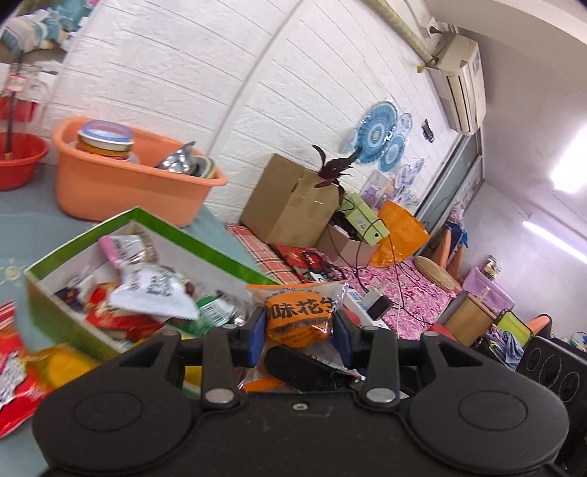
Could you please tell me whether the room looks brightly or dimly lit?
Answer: Brightly lit
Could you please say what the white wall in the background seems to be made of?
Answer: Painted brick
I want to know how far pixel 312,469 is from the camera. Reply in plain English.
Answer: In camera coordinates, pixel 312,469 has a depth of 3.9 centimetres.
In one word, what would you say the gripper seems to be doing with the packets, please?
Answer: Sorting
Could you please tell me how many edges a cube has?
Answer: A cube has twelve edges.
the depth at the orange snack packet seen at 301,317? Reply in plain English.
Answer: By my estimate, the orange snack packet seen at 301,317 is 14.3 centimetres from the camera.
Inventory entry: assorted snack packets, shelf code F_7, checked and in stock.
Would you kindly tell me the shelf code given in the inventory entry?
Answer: F_7
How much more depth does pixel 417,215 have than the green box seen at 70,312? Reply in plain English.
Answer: Pixel 417,215 is more remote from the camera than the green box seen at 70,312 by 199.7 centimetres.
